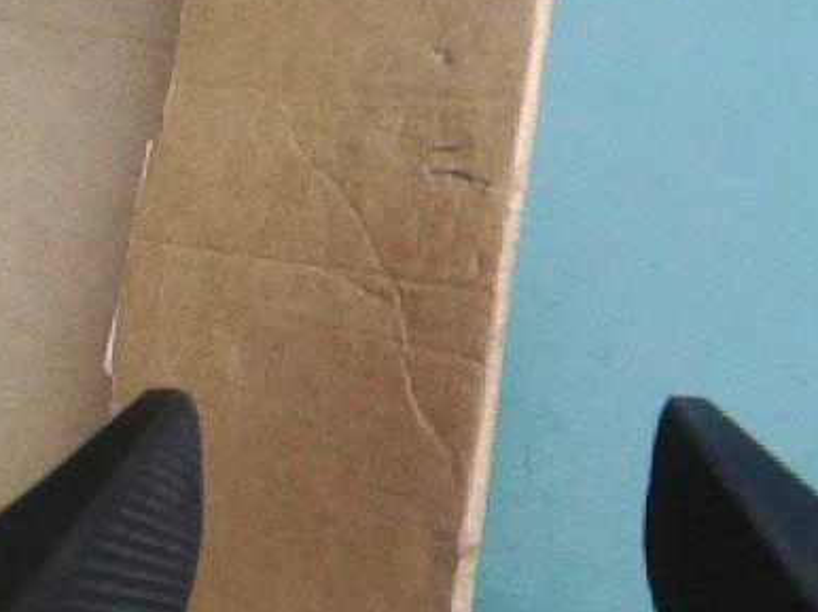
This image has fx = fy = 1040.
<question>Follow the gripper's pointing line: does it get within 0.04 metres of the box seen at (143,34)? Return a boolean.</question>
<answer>False</answer>
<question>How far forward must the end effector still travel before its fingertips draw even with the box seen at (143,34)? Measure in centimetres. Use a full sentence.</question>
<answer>The axial distance from the jaws to the box seen at (143,34) is 18.7 centimetres.</answer>
